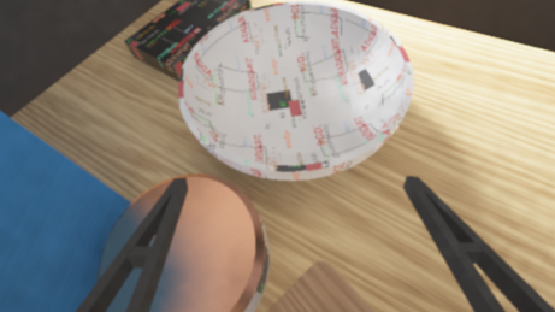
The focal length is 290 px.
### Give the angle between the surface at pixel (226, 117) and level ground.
30 deg

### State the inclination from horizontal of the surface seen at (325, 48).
38 deg

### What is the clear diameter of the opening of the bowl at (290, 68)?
14.2 cm

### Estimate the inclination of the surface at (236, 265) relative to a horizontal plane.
0 deg

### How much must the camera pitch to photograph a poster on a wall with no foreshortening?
61 deg

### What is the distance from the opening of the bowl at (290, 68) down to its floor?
3.8 cm

